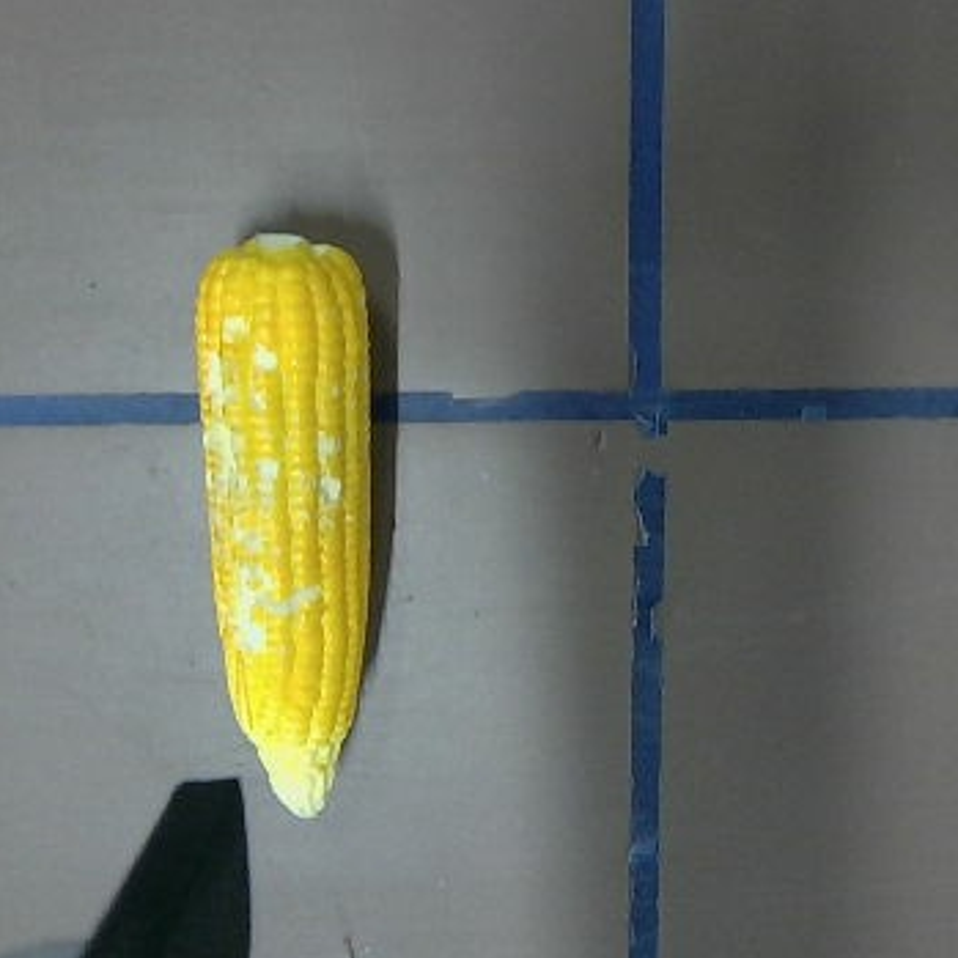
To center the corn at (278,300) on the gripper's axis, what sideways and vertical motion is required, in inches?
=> It's 3.0 in left and 2.0 in up in the gripper's frame.
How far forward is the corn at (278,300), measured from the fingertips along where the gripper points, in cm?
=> 17.6 cm from the fingertips.
